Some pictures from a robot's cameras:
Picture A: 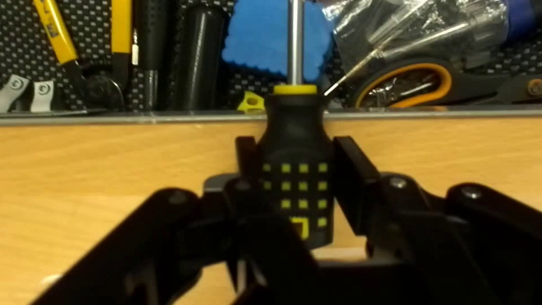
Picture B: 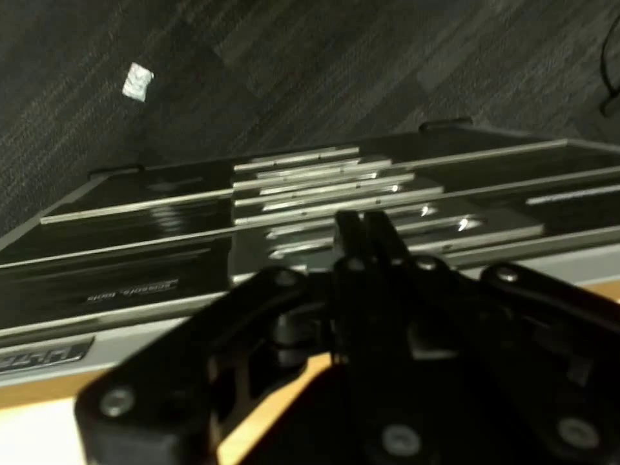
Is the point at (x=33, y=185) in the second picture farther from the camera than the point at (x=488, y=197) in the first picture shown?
Yes.

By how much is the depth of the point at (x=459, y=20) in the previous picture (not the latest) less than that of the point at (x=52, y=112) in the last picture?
0.694 m.

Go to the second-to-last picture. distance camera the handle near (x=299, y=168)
0.156 m.

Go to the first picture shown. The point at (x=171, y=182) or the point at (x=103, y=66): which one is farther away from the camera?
The point at (x=103, y=66).

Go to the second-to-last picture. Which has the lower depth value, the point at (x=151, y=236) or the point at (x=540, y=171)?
The point at (x=151, y=236).

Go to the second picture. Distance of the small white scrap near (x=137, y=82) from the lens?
0.963 m.

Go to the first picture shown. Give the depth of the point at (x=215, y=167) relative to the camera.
0.176 m.

